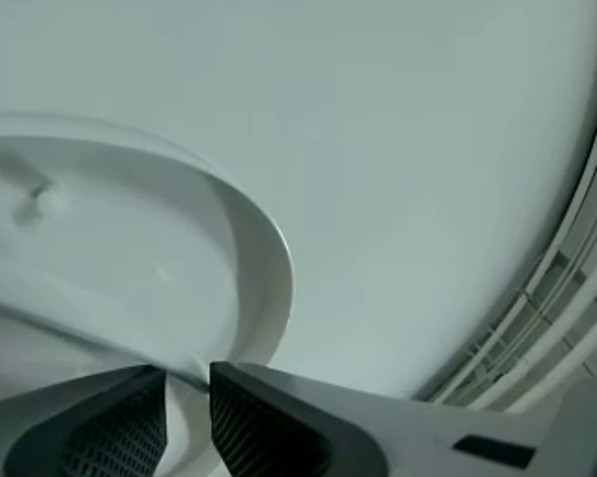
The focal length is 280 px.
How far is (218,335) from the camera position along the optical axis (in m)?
0.254

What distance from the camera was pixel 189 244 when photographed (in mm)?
188

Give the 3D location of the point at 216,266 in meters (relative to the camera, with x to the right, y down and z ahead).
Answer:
(-0.062, 0.022, 0.213)

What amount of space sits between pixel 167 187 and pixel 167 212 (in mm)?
17

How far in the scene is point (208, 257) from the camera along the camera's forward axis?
0.204 meters

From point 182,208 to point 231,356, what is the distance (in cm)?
17.6

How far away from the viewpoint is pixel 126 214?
0.148 metres

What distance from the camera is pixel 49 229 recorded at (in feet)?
0.393

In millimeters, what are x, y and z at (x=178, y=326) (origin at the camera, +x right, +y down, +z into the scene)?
(-97, 77, 219)

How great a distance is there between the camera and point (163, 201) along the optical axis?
0.161m

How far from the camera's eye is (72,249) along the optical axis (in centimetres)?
13.5

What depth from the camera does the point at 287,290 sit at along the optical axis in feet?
0.776

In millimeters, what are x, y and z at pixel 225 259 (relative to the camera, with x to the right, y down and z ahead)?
(-55, 16, 215)

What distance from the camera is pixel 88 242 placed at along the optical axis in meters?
0.140
